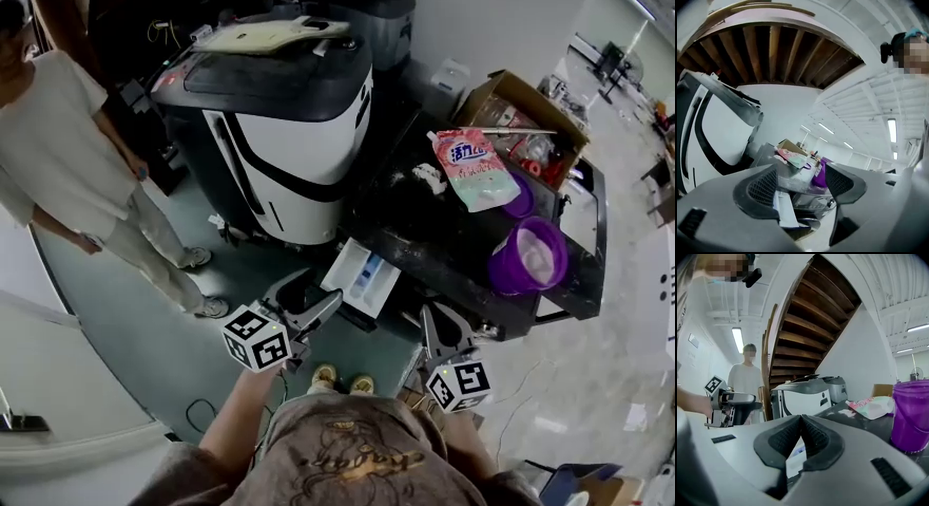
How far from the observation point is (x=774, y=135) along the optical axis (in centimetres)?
148.6

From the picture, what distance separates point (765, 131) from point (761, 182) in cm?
153.9

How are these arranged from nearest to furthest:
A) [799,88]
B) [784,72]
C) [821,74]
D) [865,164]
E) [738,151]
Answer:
[738,151], [784,72], [821,74], [799,88], [865,164]

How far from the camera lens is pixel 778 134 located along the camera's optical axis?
59.76 inches

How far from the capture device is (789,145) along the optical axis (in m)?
1.141

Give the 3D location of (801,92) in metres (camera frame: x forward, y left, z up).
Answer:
(1.676, 0.037, 0.802)

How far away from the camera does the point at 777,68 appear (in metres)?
1.100

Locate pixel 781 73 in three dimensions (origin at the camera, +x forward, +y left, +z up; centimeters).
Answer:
(122.7, 41.2, 100.3)

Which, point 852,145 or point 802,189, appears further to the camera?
point 852,145

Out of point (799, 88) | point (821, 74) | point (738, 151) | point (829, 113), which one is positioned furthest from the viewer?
point (829, 113)

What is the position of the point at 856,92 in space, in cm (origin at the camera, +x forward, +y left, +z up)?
(147.9, -125.6, 78.8)

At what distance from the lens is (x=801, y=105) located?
169.8cm

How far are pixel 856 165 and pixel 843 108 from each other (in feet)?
15.540

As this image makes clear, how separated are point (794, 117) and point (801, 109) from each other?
0.806 feet

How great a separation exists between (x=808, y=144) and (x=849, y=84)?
5783 millimetres

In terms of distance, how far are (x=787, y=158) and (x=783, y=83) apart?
5.114ft

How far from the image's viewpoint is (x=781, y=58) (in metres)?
0.877

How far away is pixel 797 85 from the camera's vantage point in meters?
1.610

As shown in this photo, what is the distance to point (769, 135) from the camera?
1.443 meters

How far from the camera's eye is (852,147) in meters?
4.882

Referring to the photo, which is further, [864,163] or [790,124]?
[864,163]

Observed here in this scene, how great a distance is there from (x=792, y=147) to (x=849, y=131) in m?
3.196
